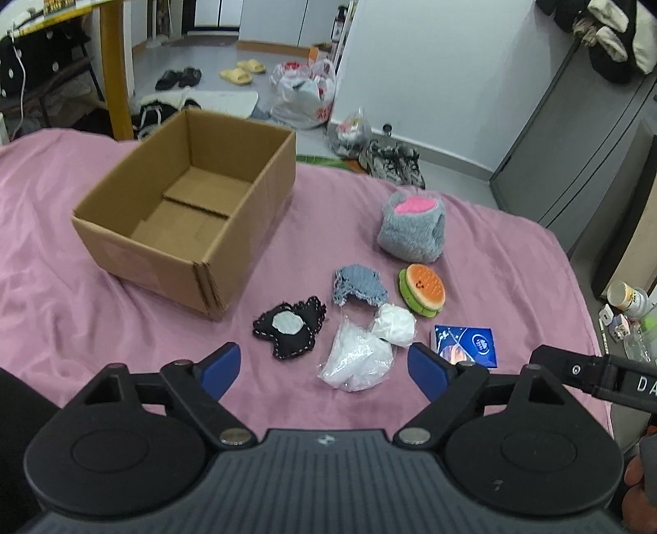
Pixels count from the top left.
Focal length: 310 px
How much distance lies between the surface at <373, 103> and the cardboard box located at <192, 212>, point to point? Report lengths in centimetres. About 116.0 cm, straight-line.
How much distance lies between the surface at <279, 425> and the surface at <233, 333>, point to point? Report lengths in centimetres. About 9.5 cm, straight-line.
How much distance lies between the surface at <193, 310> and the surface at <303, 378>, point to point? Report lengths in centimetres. About 12.4 cm, straight-line.
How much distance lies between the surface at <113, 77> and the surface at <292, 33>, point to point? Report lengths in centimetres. About 174.0 cm, straight-line.
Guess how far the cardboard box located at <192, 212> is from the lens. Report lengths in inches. Roughly 13.3 in from the viewpoint.
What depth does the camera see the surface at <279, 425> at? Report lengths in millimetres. It's about 231 mm away.
